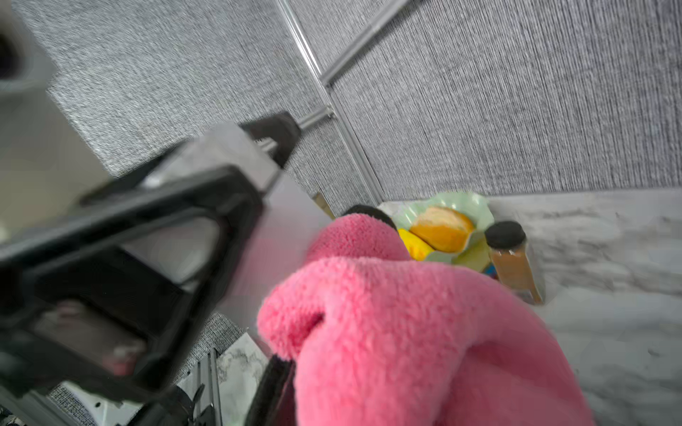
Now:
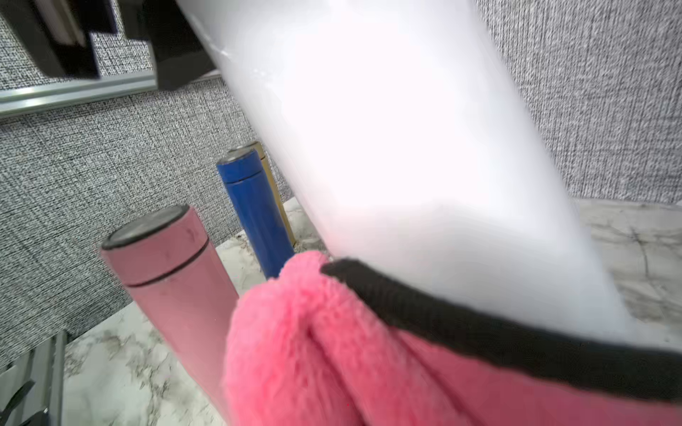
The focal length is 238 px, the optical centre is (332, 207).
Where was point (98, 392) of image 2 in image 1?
[243, 393]
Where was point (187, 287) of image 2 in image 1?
hidden
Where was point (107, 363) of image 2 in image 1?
[241, 374]
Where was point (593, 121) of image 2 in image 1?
out of view
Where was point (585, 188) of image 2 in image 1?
out of view
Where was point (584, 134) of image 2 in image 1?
out of view
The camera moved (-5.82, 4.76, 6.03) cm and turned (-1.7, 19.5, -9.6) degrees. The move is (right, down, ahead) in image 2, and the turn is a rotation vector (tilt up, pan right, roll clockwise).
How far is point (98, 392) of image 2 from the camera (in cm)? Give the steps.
In image 1: (243, 393)
Lens distortion: small, but non-square pixels can throw off triangulation
Estimated depth ≈ 34.1 cm
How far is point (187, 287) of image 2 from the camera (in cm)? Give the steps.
In image 1: hidden, so can't triangulate
Estimated depth ≈ 17.8 cm
